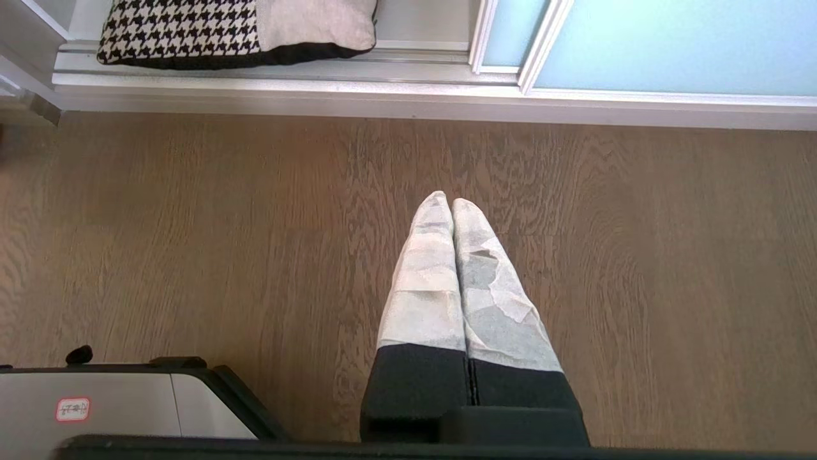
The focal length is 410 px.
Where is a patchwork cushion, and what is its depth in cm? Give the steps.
Location: (171, 34)
Opposite edges: (102, 34), (374, 34)
Size in the image = 374 - 102 = 272 px
True size ≈ 40.3 cm
Distance = focal length × true size / size in the image = 410 × 40.3 / 272 = 60.7 cm
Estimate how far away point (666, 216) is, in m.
0.720
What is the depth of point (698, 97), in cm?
69.3
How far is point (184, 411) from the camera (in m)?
0.406
